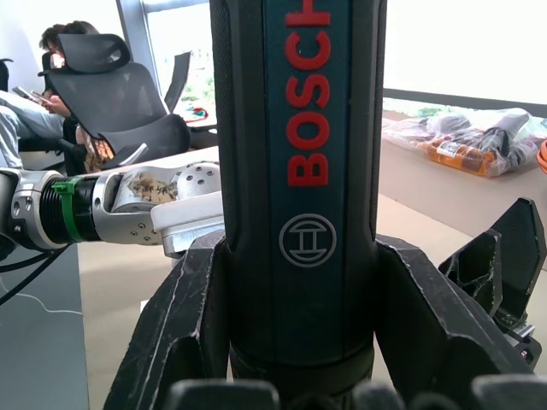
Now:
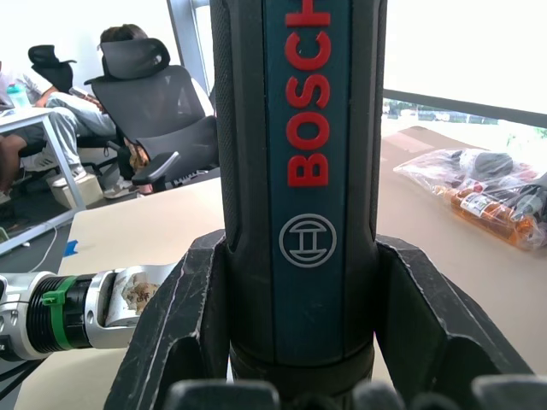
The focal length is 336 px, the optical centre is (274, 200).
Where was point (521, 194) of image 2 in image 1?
[484, 135]
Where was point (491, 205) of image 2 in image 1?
[461, 147]
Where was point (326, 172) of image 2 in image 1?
moved
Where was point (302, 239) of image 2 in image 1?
moved
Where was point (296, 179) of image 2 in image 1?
moved
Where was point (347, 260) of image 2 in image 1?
on the gripper
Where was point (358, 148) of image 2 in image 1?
on the gripper
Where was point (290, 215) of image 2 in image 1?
moved
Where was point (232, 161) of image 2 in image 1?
on the gripper
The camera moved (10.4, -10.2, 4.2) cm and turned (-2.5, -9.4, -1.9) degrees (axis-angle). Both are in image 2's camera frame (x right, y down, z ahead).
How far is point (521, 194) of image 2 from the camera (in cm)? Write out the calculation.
Same point in image 1: (484, 135)
Lens distortion: small
Corrected for the turn = (484, 135) rotated by (2.5, 9.4, 1.9) degrees = (576, 119)
Parallax in y = 119 - 194 = -75 px
Pixels from centre = 119 - 200 = -81 px
Depth = (focal length · move down - pixels from centre · move ahead) / parallax = (336 · (-10.2) - (-81) · 4.2) / (-75) = (-3427.2 - (-340.2)) / (-75) = -3087 / (-75) = 41.2 cm
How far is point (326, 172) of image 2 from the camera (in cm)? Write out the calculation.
Same point in image 1: it moved, so can't triangulate
Estimated depth ≈ 6.4 cm
